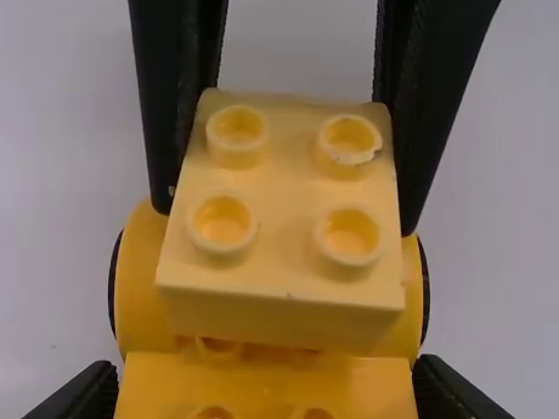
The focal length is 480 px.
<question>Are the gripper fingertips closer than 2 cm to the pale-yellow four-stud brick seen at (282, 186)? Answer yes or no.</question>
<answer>No.</answer>
